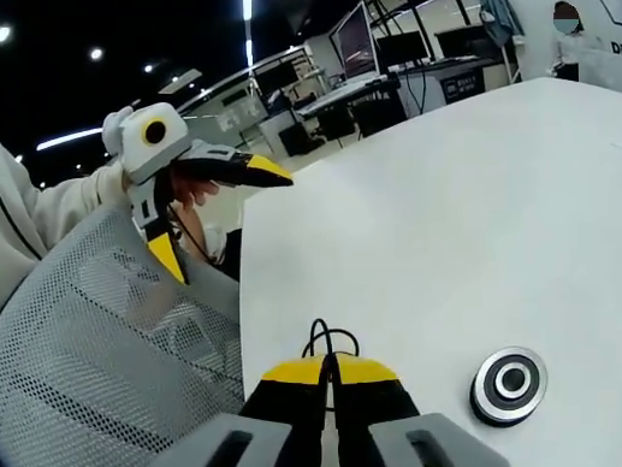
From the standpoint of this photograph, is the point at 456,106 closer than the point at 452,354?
No

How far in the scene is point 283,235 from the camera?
34.0 cm

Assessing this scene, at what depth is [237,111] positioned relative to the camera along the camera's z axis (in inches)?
181.73

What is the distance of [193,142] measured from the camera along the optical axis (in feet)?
0.832

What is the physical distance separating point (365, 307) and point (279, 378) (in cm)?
12.1

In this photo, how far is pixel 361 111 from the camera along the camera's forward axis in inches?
94.49

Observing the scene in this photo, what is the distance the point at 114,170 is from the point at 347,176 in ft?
1.136

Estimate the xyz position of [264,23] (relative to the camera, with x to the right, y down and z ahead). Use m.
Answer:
(-0.858, -3.641, 3.257)

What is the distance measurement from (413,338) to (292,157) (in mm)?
3937

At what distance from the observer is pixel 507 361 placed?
0.288ft

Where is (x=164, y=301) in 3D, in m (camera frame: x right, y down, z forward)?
(-0.141, 0.065, 0.209)

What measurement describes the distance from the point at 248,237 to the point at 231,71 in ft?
17.496

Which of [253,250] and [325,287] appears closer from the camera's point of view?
[325,287]

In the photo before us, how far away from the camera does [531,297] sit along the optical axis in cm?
12.0

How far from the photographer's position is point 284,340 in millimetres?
196

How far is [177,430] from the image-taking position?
124mm

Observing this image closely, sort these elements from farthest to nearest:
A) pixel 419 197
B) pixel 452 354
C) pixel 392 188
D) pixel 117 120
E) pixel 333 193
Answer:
1. pixel 333 193
2. pixel 392 188
3. pixel 419 197
4. pixel 117 120
5. pixel 452 354

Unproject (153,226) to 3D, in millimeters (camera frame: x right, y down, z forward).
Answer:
(-136, -6, 190)

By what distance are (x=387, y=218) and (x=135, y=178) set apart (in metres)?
0.270

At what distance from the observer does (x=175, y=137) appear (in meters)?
0.220

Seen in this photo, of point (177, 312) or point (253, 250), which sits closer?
point (177, 312)

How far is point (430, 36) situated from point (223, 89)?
4.001 m

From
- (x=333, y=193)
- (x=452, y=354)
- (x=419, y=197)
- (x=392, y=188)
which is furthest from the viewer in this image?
(x=333, y=193)
